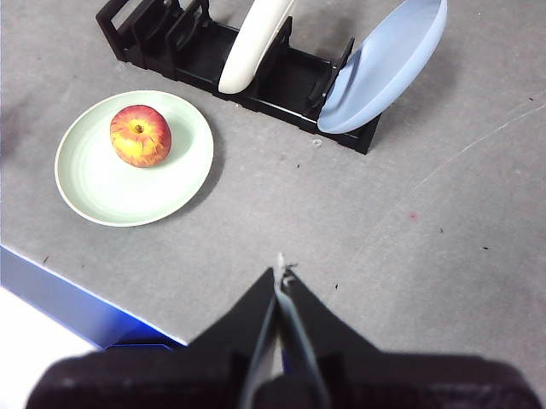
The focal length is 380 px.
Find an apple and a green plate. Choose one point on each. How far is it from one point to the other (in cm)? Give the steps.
Apple: at (139, 129), depth ≈ 45.1 cm
Green plate: at (111, 192), depth ≈ 48.7 cm
Gap in the image plane ≈ 8.7 cm
Depth gap = 48.7 - 45.1 = 3.6 cm
Total distance = sqrt(gap in the image plane^2 + depth gap^2) = sqrt(8.7^2 + 3.6^2) = 9.4 cm
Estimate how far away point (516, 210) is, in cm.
48.2
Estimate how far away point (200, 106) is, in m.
0.55
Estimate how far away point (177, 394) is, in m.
0.05
